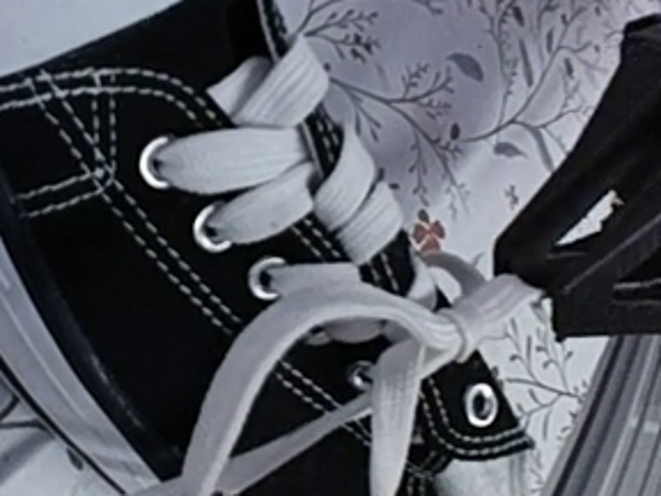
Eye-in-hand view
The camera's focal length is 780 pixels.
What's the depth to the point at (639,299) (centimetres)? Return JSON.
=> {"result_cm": 17.9}
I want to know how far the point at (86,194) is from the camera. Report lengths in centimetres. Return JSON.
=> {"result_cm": 12.4}
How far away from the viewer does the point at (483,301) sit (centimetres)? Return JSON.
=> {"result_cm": 16.0}
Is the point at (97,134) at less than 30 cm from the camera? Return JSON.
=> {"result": true}
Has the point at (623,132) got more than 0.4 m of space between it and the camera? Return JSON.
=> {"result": false}
